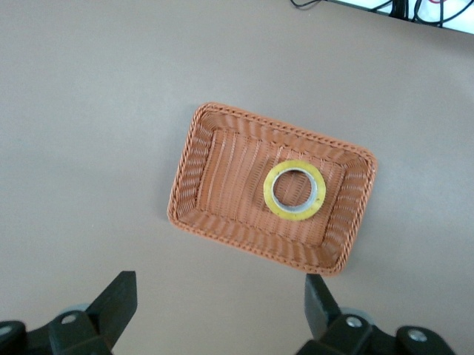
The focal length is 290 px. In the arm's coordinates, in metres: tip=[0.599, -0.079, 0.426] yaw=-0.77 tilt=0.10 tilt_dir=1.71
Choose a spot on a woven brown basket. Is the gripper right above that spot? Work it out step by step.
Woven brown basket: pixel (234, 146)
Spot straight below the gripper: (250, 205)
Error right in the image ≈ -0.031 m
Error up in the image ≈ 0.121 m
Image right, in the arm's axes = (cos(yaw), sin(yaw)) = (cos(-0.77), sin(-0.77)) = (0.718, -0.696)
Image up, in the arm's axes = (-sin(yaw), cos(yaw)) = (0.696, 0.718)
Move = error right × image right + error up × image up = -0.031 × (0.718, -0.696) + 0.121 × (0.696, 0.718) = (0.062, 0.108) m
Goal = tip + move = (0.599, -0.079) + (0.062, 0.108) = (0.661, 0.029) m
Length of the move = √(0.062² + 0.108²) = 0.125 m
Lined up (within 0.02 m)? 0.125 ≥ 0.02, so no
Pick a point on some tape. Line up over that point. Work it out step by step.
Tape: pixel (300, 212)
Spot straight below the gripper: (250, 205)
Error right in the image ≈ 0.093 m
Error up in the image ≈ -0.010 m
Image right, in the arm's axes = (cos(yaw), sin(yaw)) = (cos(-0.77), sin(-0.77)) = (0.718, -0.696)
Image up, in the arm's axes = (-sin(yaw), cos(yaw)) = (0.696, 0.718)
Move = error right × image right + error up × image up = 0.093 × (0.718, -0.696) + (-0.010) × (0.696, 0.718) = (0.060, -0.072) m
Goal = tip + move = (0.599, -0.079) + (0.060, -0.072) = (0.659, -0.151) m
Length of the move = √(0.060² + (-0.072)²) = 0.094 m
Lined up before the move (within 0.02 m)? 0.094 ≥ 0.02, so no
